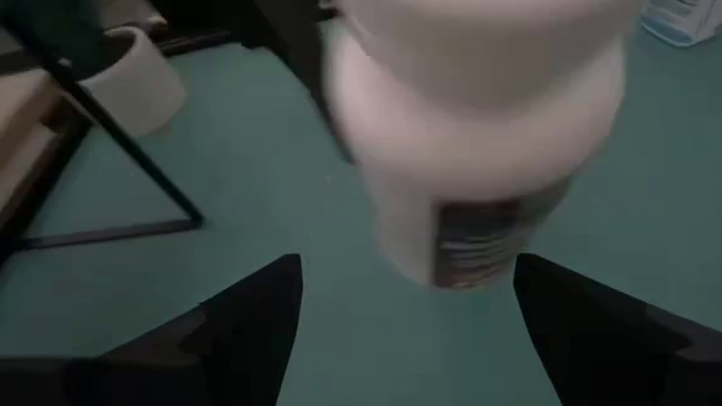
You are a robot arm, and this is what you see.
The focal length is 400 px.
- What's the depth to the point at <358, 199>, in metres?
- about 0.299 metres
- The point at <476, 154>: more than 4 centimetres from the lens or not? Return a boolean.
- true
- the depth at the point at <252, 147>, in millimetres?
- about 369 millimetres
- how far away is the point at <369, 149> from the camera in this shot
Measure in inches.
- about 3.7 inches
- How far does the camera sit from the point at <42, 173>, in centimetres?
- about 42.4 centimetres
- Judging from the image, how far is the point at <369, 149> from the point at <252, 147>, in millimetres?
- about 296 millimetres
